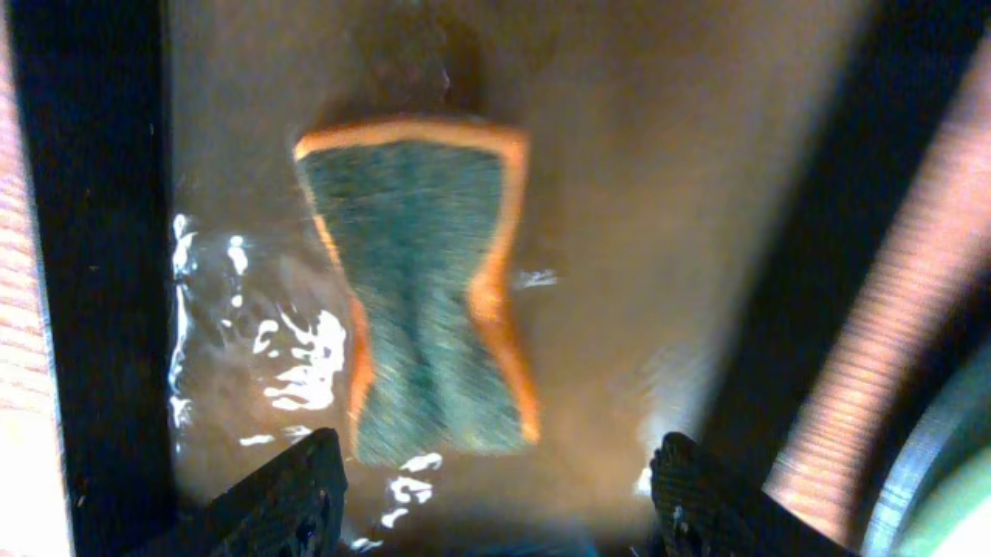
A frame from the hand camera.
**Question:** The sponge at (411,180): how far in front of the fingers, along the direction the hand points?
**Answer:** roughly 4.6 centimetres

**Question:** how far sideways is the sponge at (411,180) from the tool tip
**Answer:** left: 2.0 centimetres

